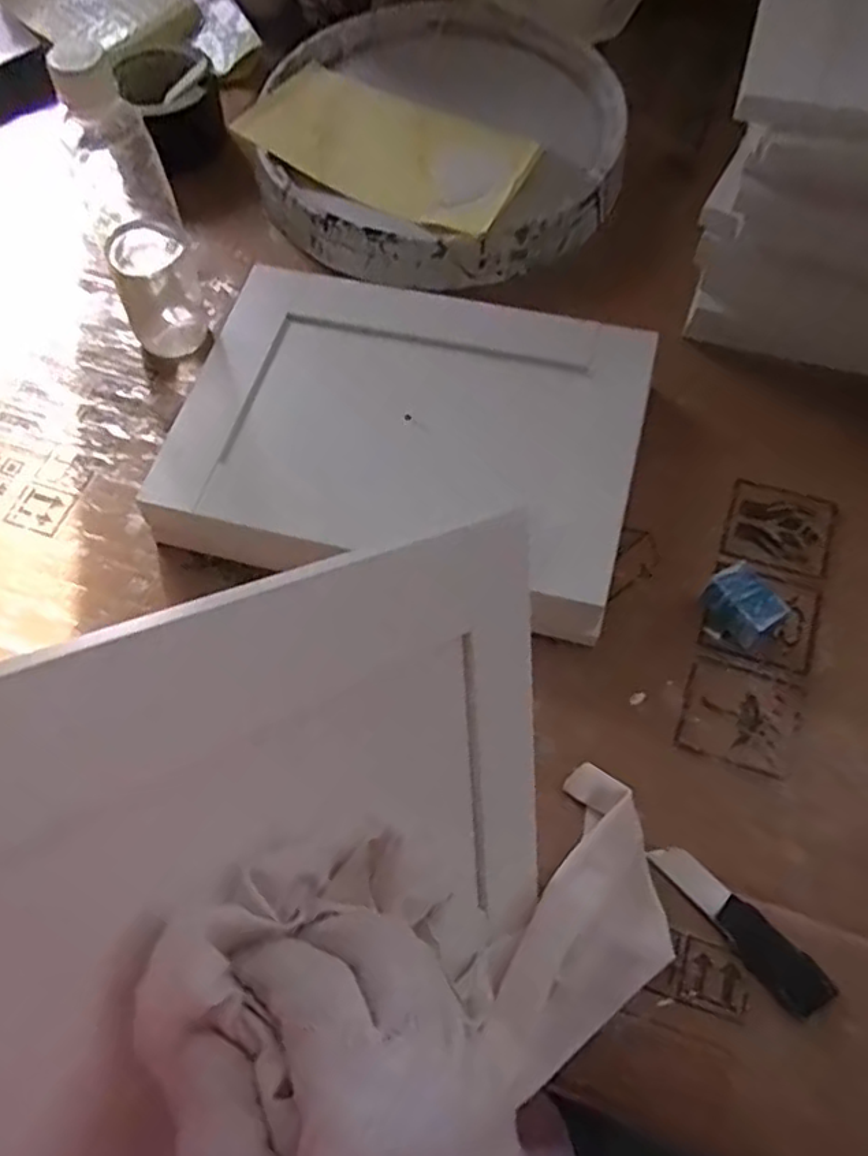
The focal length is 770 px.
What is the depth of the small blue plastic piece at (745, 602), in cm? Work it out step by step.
Edge pixels: (714, 575), (774, 635)
True size across the line of sight ≈ 5.1 cm
Apparent size = √((774 − 714)² + (635 − 575)²) = 85 px
Distance from the camera = focal length × true size / apparent size = 770 × 5.1 / 85 = 46.2 cm
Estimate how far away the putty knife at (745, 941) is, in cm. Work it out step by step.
Edge pixels: (666, 848), (821, 1011)
True size across the line of sight ≈ 11.6 cm
Apparent size = √((821 − 666)² + (1011 − 848)²) = 225 px
Distance from the camera = focal length × true size / apparent size = 770 × 11.6 / 225 = 39.7 cm
